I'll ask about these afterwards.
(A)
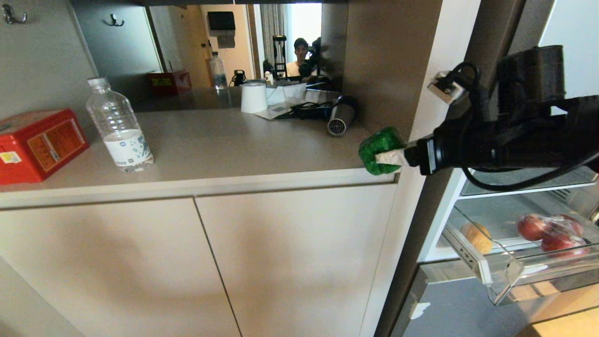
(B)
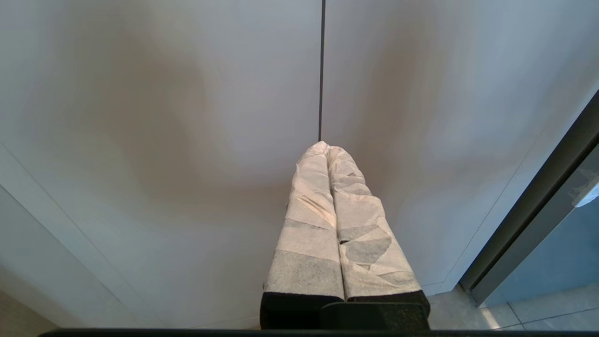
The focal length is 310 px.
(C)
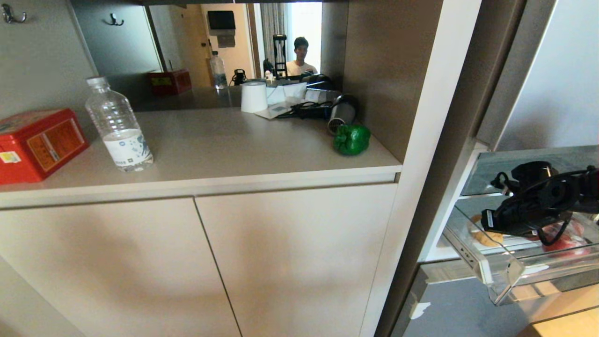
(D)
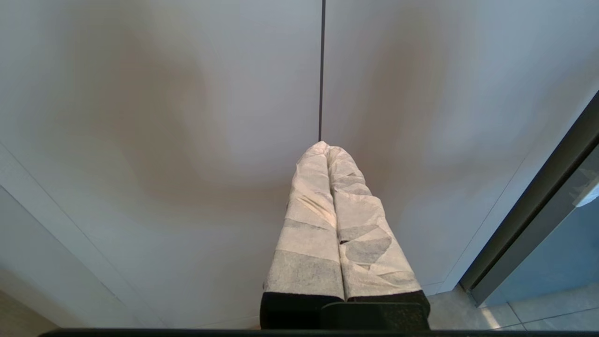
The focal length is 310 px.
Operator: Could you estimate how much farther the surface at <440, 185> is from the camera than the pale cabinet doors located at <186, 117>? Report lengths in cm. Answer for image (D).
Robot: 23.9
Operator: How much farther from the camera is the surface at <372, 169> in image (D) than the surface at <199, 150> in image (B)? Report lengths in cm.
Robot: 11.5
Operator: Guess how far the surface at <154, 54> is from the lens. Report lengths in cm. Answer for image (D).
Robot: 37.5
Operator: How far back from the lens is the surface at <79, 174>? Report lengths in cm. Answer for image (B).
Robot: 47.5
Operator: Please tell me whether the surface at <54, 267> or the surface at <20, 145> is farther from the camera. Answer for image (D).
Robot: surface at <54, 267>
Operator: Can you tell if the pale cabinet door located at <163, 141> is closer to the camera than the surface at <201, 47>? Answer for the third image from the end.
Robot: no
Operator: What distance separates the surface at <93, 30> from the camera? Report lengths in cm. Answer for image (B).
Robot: 34.3
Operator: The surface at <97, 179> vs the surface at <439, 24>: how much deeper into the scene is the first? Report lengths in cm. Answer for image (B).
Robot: 6.6
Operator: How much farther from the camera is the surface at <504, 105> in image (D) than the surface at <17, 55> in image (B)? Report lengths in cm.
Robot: 20.6
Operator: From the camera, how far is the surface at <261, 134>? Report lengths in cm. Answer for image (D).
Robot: 49.3
